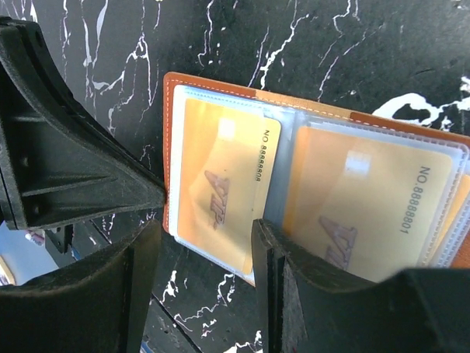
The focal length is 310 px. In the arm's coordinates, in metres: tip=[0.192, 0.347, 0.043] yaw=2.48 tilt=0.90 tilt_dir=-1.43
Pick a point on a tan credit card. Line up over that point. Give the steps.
Tan credit card: pixel (225, 178)
Where the gripper would land: (227, 214)
Gap right in the picture: about -0.001 m
Gap up in the picture: about 0.019 m
Picture right, in the arm's axes = (cos(yaw), sin(yaw)) = (cos(2.48), sin(2.48)) = (-0.789, 0.614)
Picture up, in the arm's axes = (-sin(yaw), cos(yaw)) = (-0.614, -0.789)
Move = gap right * picture right + gap up * picture up = -0.001 * (-0.789, 0.614) + 0.019 * (-0.614, -0.789) = (-0.011, -0.016) m
New position = tip + move = (0.192, 0.347) + (-0.011, -0.016) = (0.181, 0.331) m
Distance to move = sqrt((-0.011)^2 + (-0.016)^2) = 0.019 m
Lined up before the move (within 0.02 m)? 0.019 < 0.02, so yes
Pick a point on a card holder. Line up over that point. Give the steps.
Card holder: pixel (353, 162)
Where the gripper would land: (227, 214)
Gap right in the picture: about 0.059 m
Gap up in the picture: about 0.036 m
Picture right, in the arm's axes = (cos(yaw), sin(yaw)) = (cos(2.48), sin(2.48)) = (-0.789, 0.614)
Picture up, in the arm's axes = (-sin(yaw), cos(yaw)) = (-0.614, -0.789)
Move = gap right * picture right + gap up * picture up = 0.059 * (-0.789, 0.614) + 0.036 * (-0.614, -0.789) = (-0.069, 0.008) m
New position = tip + move = (0.192, 0.347) + (-0.069, 0.008) = (0.123, 0.355) m
Distance to move = sqrt((-0.069)^2 + 0.008^2) = 0.069 m
Lined up before the move (within 0.02 m)? 0.069 >= 0.02, so no
